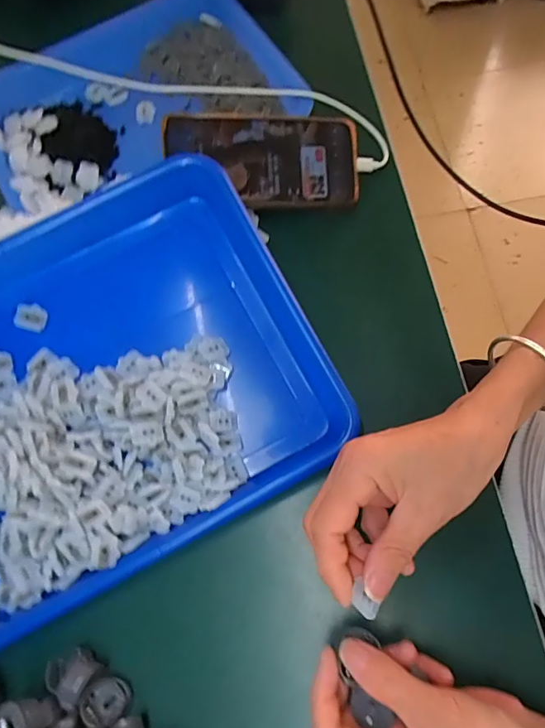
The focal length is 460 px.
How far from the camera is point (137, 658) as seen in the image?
0.311 metres

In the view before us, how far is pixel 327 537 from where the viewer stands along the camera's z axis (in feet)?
0.750

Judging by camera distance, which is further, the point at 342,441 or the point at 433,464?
the point at 342,441

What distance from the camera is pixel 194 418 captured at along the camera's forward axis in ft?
1.123

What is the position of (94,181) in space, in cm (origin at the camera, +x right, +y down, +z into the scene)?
(-16.0, -16.0, 48.0)

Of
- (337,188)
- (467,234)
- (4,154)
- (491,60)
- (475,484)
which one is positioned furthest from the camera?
(491,60)

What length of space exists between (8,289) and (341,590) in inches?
12.54

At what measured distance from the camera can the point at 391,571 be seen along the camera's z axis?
8.98 inches

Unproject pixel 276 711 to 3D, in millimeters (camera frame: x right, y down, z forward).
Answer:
(3, 248, 298)

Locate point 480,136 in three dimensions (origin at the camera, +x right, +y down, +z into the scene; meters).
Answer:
(0.605, -0.632, 1.380)

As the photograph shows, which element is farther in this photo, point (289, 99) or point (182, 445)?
point (289, 99)

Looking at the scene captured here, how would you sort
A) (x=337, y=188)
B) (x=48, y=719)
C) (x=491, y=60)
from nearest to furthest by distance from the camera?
1. (x=48, y=719)
2. (x=337, y=188)
3. (x=491, y=60)

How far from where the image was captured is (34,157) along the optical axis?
19.02 inches

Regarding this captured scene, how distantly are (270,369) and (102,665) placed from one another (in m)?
0.236

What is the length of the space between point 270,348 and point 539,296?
1.073 m

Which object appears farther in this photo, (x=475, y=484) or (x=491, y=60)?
(x=491, y=60)

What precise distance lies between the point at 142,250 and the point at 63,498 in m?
0.199

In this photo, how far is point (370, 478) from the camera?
231 mm

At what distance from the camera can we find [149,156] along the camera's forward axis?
0.490 metres

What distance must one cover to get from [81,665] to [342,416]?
0.796 ft

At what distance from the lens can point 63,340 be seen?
0.395 metres

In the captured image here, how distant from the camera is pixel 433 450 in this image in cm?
23.3

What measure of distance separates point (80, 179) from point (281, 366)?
271mm
